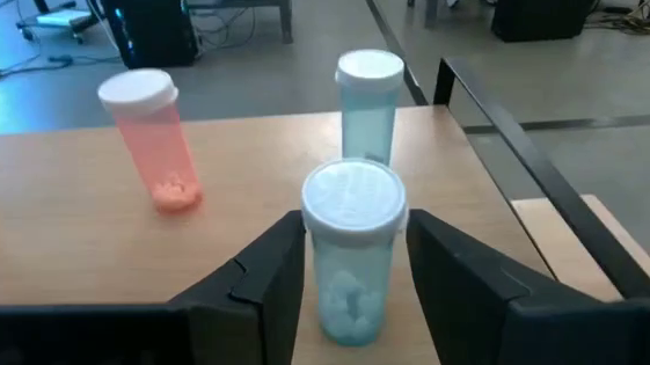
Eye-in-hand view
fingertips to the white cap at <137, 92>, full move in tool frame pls Left 8.0 cm, up 3.1 cm, forward 4.2 cm
